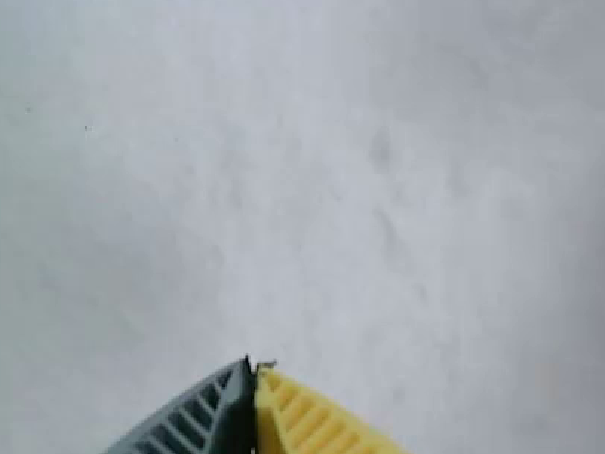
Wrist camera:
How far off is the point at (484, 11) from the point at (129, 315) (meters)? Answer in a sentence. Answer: The real-world distance between the point at (129, 315) and the point at (484, 11) is approximately 0.13 meters.
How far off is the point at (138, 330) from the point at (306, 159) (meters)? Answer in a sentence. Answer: The real-world distance between the point at (306, 159) and the point at (138, 330) is approximately 0.07 meters.
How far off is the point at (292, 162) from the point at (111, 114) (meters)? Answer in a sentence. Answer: The real-world distance between the point at (111, 114) and the point at (292, 162) is approximately 0.06 meters.
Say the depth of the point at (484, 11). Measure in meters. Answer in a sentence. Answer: The range from the camera to the point at (484, 11) is 0.19 meters.
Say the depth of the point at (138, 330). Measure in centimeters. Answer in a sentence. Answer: Along the camera's viewing axis, the point at (138, 330) is 19 centimeters out.
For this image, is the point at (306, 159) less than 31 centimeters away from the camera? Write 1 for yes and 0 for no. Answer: 1
